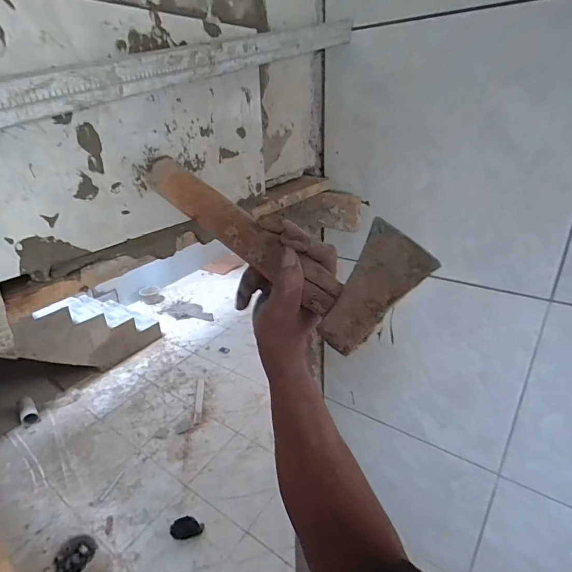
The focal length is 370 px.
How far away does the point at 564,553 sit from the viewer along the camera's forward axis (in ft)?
2.634

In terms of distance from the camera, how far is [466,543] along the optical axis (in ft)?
3.090

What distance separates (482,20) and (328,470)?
23.56 inches

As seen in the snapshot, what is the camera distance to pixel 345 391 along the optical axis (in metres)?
0.954

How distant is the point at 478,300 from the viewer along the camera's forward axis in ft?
2.200

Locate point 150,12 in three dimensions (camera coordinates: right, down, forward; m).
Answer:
(-0.130, -0.262, 0.344)

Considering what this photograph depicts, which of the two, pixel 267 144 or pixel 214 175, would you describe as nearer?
pixel 214 175

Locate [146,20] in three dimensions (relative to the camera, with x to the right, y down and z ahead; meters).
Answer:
(-0.133, -0.254, 0.342)

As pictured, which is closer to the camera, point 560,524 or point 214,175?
point 214,175

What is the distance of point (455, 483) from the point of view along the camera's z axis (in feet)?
2.885

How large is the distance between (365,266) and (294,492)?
238 millimetres

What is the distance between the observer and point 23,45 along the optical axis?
268 millimetres

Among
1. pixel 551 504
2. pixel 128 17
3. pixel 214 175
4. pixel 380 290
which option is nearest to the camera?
pixel 380 290

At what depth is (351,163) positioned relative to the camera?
0.690m

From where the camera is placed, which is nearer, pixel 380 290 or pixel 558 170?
pixel 380 290

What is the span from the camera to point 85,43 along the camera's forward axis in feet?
0.997

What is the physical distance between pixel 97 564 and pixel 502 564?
214.0cm

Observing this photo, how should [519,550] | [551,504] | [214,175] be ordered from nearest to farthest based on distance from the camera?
[214,175] → [551,504] → [519,550]

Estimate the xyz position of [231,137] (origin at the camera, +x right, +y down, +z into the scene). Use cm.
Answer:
(-7.0, -19.2, 47.2)

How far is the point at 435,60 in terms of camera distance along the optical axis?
54.9cm

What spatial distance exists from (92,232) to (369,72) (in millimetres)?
509

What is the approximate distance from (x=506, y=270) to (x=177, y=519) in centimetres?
233.5

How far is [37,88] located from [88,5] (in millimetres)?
104
